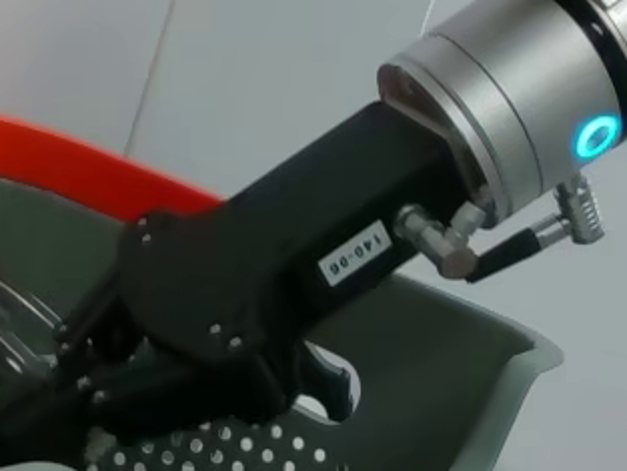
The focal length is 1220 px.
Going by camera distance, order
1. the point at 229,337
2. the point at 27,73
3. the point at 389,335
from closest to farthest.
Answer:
the point at 229,337 < the point at 389,335 < the point at 27,73

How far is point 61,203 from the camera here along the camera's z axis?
49.9 centimetres

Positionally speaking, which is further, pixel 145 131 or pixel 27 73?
pixel 145 131

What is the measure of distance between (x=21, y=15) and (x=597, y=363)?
0.552m

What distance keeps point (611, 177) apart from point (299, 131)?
24.5cm

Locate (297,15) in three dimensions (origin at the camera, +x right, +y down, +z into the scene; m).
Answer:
(-0.011, -0.141, 0.792)

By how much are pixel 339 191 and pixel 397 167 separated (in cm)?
1.9

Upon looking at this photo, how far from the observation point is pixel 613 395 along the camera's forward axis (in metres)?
0.929

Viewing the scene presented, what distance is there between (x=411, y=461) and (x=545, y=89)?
0.484 ft

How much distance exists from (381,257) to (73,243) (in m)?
0.172

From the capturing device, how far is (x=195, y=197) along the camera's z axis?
1.595ft

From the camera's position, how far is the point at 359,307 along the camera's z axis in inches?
17.79

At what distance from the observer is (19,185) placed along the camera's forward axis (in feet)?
1.635

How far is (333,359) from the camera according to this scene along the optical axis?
45.7cm

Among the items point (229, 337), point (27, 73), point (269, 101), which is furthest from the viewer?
point (269, 101)

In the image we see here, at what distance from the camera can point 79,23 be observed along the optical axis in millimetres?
590

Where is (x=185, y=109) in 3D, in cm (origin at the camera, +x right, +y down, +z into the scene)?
(-7.4, -7.3, 70.5)

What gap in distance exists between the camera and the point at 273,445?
1.528 ft

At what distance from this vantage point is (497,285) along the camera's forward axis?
3.181 ft

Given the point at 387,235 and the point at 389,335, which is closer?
the point at 387,235

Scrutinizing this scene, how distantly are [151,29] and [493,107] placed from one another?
0.326 m

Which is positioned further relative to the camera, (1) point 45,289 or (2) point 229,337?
(1) point 45,289

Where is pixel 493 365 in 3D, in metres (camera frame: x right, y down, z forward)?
(0.061, 0.045, 0.422)
